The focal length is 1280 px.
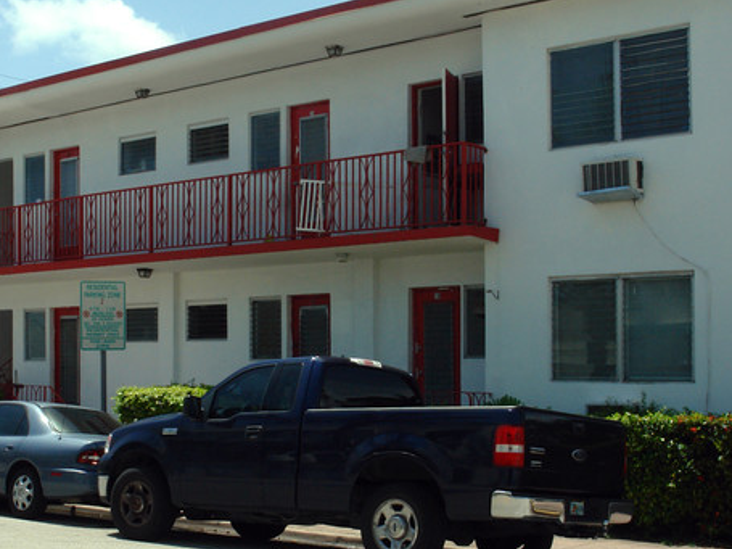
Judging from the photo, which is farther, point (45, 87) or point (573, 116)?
point (45, 87)

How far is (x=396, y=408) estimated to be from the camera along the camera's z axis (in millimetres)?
11448

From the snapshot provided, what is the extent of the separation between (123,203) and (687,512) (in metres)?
11.9

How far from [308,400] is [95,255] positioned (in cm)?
1070

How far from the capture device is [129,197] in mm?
21642

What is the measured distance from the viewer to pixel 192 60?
2003cm

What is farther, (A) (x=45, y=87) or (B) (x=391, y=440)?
(A) (x=45, y=87)

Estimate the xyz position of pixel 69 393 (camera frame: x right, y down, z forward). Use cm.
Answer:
(-550, 221, 2345)

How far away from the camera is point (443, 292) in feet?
59.3

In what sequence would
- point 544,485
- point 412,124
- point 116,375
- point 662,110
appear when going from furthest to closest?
1. point 116,375
2. point 412,124
3. point 662,110
4. point 544,485

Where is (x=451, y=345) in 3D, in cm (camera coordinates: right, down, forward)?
(118, 99, 1795)

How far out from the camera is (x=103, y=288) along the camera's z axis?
1734cm

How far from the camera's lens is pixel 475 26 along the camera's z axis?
58.5ft

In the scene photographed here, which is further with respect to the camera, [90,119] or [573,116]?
[90,119]

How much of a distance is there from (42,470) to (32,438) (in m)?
0.50

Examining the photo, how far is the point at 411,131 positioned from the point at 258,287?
3.61 metres

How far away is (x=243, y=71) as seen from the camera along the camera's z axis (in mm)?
20456

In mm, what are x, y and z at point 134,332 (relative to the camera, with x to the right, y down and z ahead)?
(-4027, 1005, 22000)

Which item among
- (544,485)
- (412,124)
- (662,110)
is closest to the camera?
(544,485)

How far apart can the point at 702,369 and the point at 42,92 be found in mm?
12882

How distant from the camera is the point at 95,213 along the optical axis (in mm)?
22068

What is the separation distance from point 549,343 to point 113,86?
9.54 metres

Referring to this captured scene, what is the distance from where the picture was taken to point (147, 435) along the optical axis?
43.1 feet
